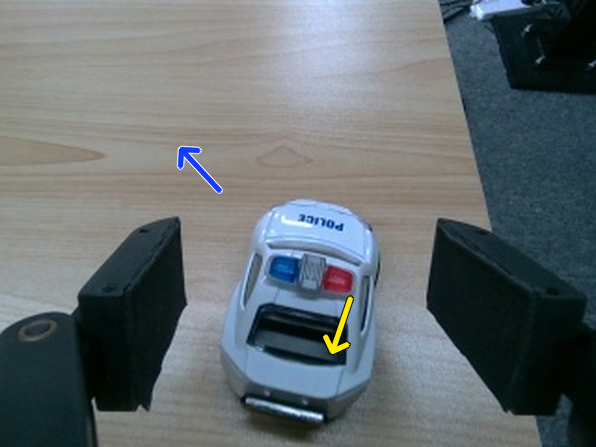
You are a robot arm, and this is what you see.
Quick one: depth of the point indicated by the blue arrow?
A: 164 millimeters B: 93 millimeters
A
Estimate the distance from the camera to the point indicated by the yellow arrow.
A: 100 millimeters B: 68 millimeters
A
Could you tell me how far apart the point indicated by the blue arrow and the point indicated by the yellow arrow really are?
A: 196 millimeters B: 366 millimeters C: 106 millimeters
C
